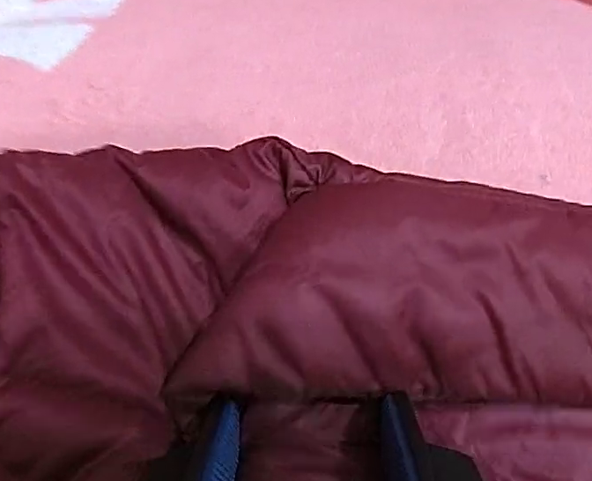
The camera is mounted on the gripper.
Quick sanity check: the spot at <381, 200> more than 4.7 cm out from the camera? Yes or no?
Yes

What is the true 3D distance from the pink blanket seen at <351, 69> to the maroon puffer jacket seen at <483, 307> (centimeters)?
Looks like 11.4 cm.

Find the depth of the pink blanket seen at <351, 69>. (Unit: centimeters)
Around 19.0 cm.

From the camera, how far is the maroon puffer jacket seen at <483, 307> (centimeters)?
Looks like 10.7 cm.

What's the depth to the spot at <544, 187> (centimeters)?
I'd estimate 15.8 cm.

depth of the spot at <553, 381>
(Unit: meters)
It's about 0.106 m away.

